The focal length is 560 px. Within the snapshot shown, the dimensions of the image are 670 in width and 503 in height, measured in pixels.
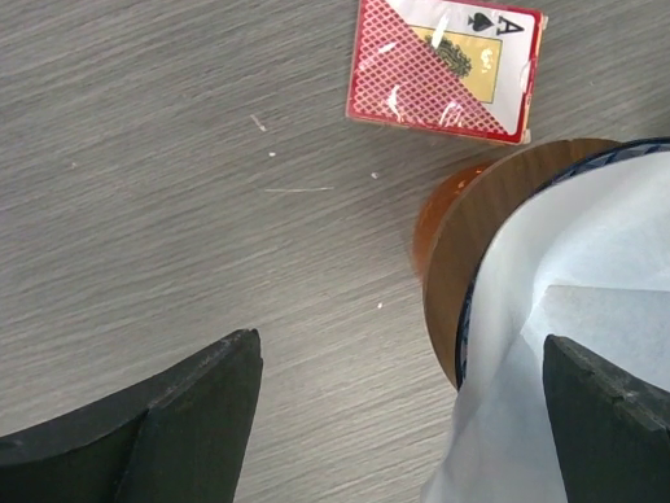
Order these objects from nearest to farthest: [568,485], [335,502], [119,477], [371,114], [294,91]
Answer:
[119,477]
[568,485]
[371,114]
[294,91]
[335,502]

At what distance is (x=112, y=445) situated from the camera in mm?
79

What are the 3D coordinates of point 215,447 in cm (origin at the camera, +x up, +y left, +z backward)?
(-4.0, 2.4, -11.7)

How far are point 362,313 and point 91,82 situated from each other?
0.616ft

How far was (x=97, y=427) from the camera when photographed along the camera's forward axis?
0.280 ft

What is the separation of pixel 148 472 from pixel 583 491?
0.080m

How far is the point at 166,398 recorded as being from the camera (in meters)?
0.097

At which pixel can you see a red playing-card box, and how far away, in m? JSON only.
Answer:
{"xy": [443, 58], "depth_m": 0.278}

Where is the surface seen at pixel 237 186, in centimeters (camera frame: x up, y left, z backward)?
(3.5, 5.1, -31.5)

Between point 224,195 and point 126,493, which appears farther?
point 224,195

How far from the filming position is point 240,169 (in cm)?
31.4

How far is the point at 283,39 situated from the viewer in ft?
0.994

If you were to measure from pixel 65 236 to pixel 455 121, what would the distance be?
0.220m

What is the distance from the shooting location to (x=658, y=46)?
11.33 inches

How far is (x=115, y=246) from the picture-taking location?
1.067 feet

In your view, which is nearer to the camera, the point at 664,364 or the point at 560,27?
the point at 664,364

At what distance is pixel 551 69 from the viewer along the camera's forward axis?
0.294 m

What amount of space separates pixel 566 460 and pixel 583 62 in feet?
0.805
